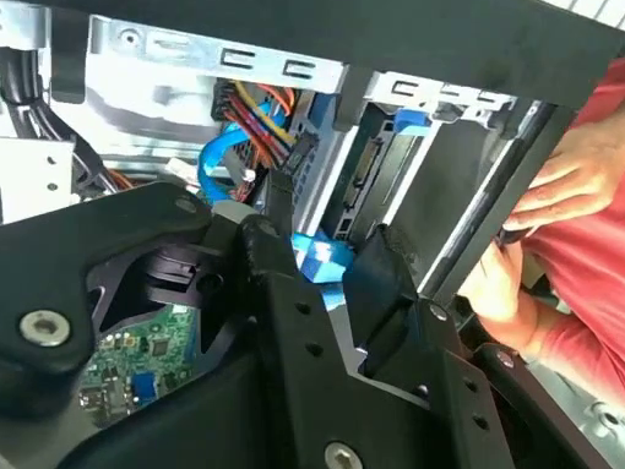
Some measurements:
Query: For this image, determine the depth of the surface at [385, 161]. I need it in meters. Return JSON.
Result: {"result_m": 0.231}
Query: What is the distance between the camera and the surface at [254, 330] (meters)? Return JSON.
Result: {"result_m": 0.091}
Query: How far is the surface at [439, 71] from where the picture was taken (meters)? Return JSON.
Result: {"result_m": 0.186}
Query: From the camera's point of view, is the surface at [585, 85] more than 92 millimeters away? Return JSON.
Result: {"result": true}
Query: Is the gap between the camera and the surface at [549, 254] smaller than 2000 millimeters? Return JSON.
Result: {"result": true}
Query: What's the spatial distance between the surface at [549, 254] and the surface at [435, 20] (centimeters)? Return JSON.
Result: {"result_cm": 73.9}
